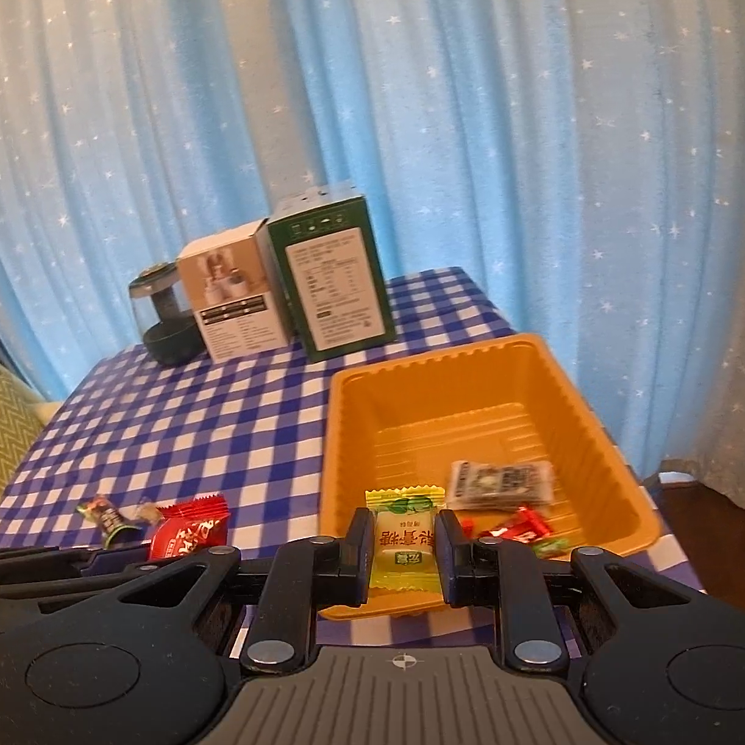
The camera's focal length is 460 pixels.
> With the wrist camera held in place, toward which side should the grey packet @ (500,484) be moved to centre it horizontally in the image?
left
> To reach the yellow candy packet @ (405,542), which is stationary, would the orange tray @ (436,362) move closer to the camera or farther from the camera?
closer
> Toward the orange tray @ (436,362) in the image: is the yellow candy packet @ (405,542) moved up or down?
up
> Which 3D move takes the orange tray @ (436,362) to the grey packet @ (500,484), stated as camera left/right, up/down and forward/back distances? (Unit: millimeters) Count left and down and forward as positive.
-45, 107, -97
